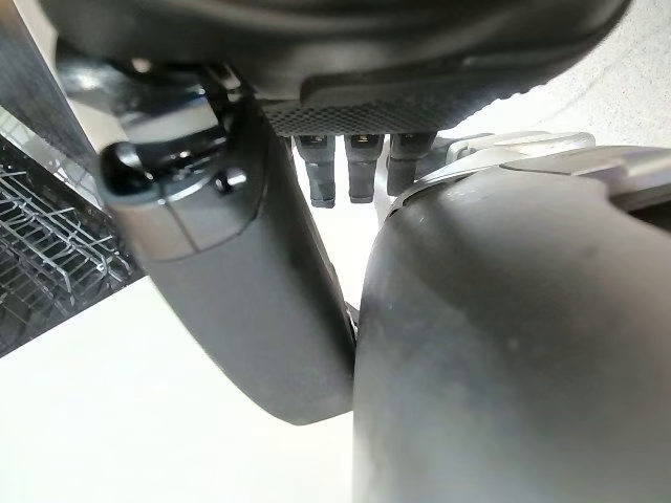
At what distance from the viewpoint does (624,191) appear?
0.085 metres

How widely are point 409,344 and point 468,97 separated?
0.054m

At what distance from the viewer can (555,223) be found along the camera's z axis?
0.073 m

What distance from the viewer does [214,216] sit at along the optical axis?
0.054 m

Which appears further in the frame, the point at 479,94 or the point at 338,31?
the point at 479,94

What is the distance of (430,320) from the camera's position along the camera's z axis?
6.8cm

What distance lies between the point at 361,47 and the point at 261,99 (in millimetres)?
23

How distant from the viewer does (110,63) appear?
46 millimetres

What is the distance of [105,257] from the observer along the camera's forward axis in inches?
23.73

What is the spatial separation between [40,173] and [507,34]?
32.88 inches

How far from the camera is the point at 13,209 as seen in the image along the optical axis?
0.593m

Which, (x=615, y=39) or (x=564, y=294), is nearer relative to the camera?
(x=564, y=294)

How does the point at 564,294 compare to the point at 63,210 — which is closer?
the point at 564,294

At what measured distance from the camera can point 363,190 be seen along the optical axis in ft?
0.559

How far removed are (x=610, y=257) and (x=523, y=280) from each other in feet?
0.051

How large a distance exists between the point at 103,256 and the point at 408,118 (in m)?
0.698

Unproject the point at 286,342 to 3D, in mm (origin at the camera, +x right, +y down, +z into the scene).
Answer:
(-11, 18, 72)

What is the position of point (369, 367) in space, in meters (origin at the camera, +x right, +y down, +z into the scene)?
(0.008, 0.025, 0.074)

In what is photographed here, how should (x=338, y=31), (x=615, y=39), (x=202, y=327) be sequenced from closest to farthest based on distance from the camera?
(x=338, y=31) → (x=202, y=327) → (x=615, y=39)

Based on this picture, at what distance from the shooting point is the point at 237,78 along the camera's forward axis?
0.177 feet

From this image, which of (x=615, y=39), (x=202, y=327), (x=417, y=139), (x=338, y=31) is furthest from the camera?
(x=615, y=39)

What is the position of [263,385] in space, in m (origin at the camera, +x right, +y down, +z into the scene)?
(-0.018, 0.030, 0.078)

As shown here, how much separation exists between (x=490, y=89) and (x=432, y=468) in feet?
0.240
